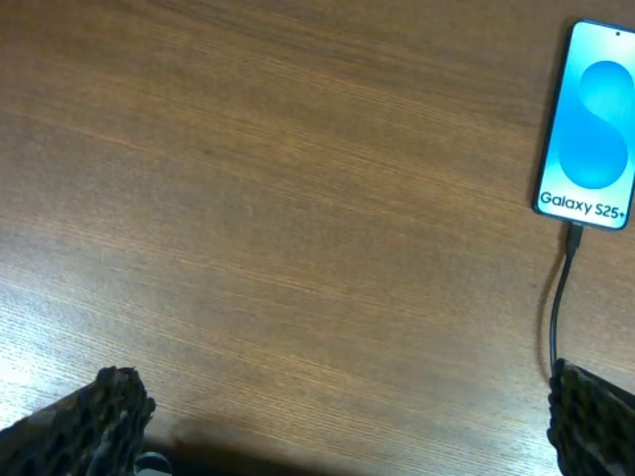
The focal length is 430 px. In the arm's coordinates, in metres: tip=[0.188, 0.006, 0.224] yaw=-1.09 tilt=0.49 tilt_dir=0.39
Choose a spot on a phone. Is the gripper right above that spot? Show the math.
Phone: at (611, 64)
Going straight down, the gripper lands at: (335, 292)
Gap right in the image ≈ 0.215 m
Gap up in the image ≈ 0.181 m
Image right, in the arm's axes = (cos(yaw), sin(yaw)) = (cos(-1.09), sin(-1.09)) = (0.462, -0.887)
Image up, in the arm's axes = (-sin(yaw), cos(yaw)) = (0.887, 0.462)
Move = gap right × image right + gap up × image up = 0.215 × (0.462, -0.887) + 0.181 × (0.887, 0.462) = (0.260, -0.107) m
New position = tip + move = (0.188, 0.006) + (0.260, -0.107) = (0.448, -0.101) m
Length of the move = √(0.260² + (-0.107)²) = 0.281 m
Lined up (within 0.02 m)? 0.281 ≥ 0.02, so no
